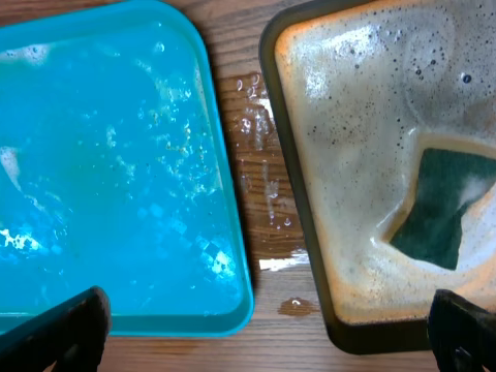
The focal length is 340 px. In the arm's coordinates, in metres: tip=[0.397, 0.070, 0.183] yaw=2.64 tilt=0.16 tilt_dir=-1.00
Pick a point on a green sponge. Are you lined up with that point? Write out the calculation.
Green sponge: pixel (445, 208)
Spot straight below the gripper: (300, 151)
Offset right in the picture ≈ 0.105 m
Offset up in the picture ≈ -0.030 m
Picture right, in the arm's axes = (cos(yaw), sin(yaw)) = (cos(2.64), sin(2.64)) = (-0.877, 0.481)
Picture up, in the arm's axes = (-sin(yaw), cos(yaw)) = (-0.481, -0.877)
Move = offset right * picture right + offset up * picture up = 0.105 * (-0.877, 0.481) + (-0.030) * (-0.481, -0.877) = (-0.078, 0.077) m
Target = tip + move = (0.397, 0.070) + (-0.078, 0.077) = (0.319, 0.147) m
Distance to move = sqrt((-0.078)^2 + 0.077^2) = 0.110 m
Lined up (within 0.02 m)? 0.110 >= 0.02, so no
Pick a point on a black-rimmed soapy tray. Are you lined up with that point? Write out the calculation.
Black-rimmed soapy tray: pixel (295, 176)
Spot straight below the gripper: (300, 151)
Offset right in the picture ≈ -0.003 m
Offset up in the picture ≈ -0.019 m
Picture right, in the arm's axes = (cos(yaw), sin(yaw)) = (cos(2.64), sin(2.64)) = (-0.877, 0.481)
Picture up, in the arm's axes = (-sin(yaw), cos(yaw)) = (-0.481, -0.877)
Move = offset right * picture right + offset up * picture up = -0.003 * (-0.877, 0.481) + (-0.019) * (-0.481, -0.877) = (0.012, 0.015) m
Target = tip + move = (0.397, 0.070) + (0.012, 0.015) = (0.409, 0.085) m
Distance to move = sqrt(0.012^2 + 0.015^2) = 0.019 m
Lined up (within 0.02 m)? 0.019 < 0.02, so yes
